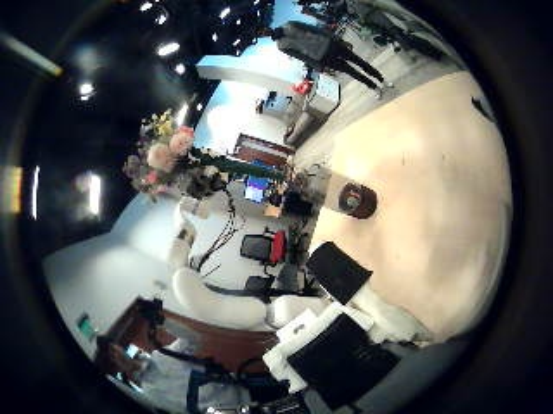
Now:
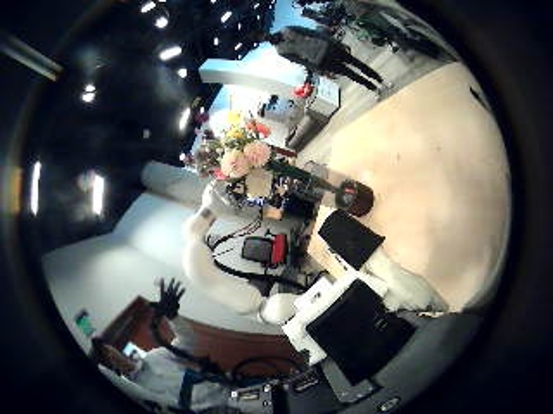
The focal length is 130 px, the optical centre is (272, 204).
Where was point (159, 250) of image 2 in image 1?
[158, 250]
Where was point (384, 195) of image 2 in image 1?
[388, 199]
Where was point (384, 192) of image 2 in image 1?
[388, 196]
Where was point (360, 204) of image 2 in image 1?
[364, 206]
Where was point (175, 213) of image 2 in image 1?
[173, 211]
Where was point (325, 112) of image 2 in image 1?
[325, 110]
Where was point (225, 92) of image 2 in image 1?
[223, 88]
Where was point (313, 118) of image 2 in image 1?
[312, 115]
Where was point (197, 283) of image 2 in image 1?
moved
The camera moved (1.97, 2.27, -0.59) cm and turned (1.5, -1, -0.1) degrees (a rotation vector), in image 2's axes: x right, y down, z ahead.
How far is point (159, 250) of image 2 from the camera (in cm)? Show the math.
Same point in image 1: (158, 250)
Lens distortion: too large to triangulate
Depth by eye ≈ 146.7 cm
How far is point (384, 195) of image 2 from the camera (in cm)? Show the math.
Same point in image 1: (388, 199)
Lens distortion: too large to triangulate
Depth by eye ≈ 33.4 cm
